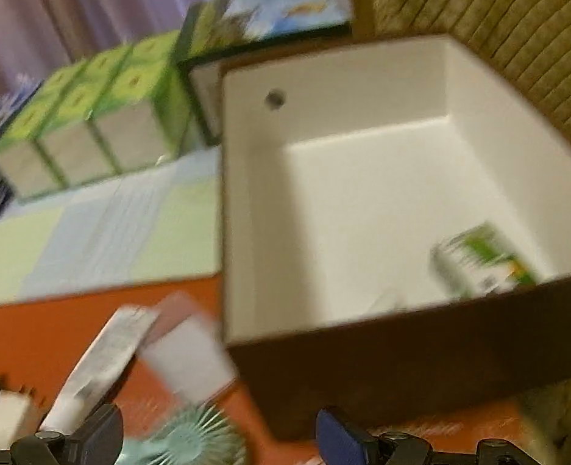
1. When you look at this photo, can you tell me which of the two, the box at [434, 364] or the quilted chair at [520, 24], is positioned farther away from the camera that took it?
I think the quilted chair.
2. Using depth, how far is the teal fan at [196, 457] from the spot at [1, 386]?
About 236 millimeters, straight-line.
3. please estimate depth for the spot at [547, 295]
That's 193 millimeters.
4. What's the camera's distance to the teal fan at [196, 457]?
239 millimeters or so.
